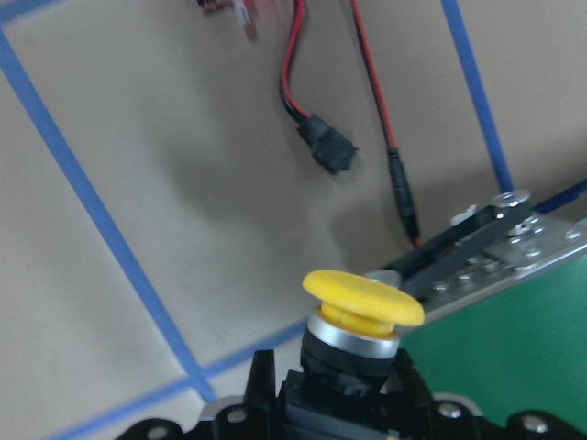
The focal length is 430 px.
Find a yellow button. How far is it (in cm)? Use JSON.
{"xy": [363, 306], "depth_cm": 12.7}
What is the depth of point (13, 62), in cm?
22.4
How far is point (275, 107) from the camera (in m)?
0.251
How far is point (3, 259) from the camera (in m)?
0.244
